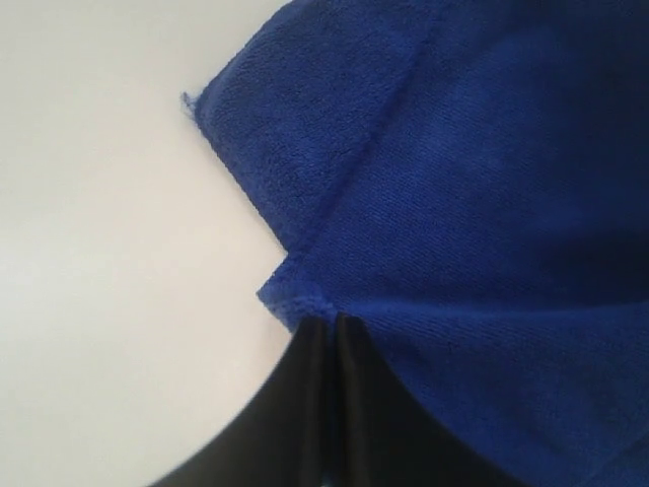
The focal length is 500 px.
* **nearer of pixel (293, 340) and the hem at (295, 294):** Pixel (293, 340)
* **estimated depth of pixel (427, 195):** 7.0 inches
* **distance camera to pixel (491, 134):** 7.0 inches
* **pixel (400, 159) z distance from camera:** 7.1 inches
* **farther of pixel (386, 194) and pixel (53, 443):** Pixel (53, 443)
* **pixel (630, 378) camera depth:** 6.0 inches
* **Euclidean pixel (630, 378)–the hem at (295, 294):** 4.3 inches
